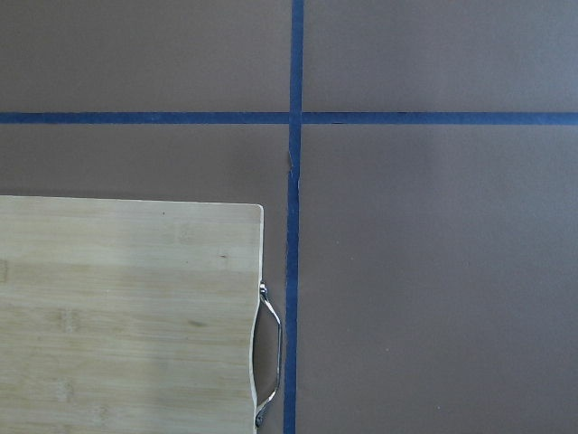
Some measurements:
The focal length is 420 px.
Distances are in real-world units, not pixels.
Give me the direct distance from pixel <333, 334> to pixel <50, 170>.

~28.3 centimeters.

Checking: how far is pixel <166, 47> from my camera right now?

~36.5 centimeters.

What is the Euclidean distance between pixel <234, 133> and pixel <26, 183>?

~18.9 centimeters.

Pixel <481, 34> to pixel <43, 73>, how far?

~38.2 centimeters.

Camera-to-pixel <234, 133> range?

~35.9 centimeters.

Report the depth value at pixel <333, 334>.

~34.8 centimeters.

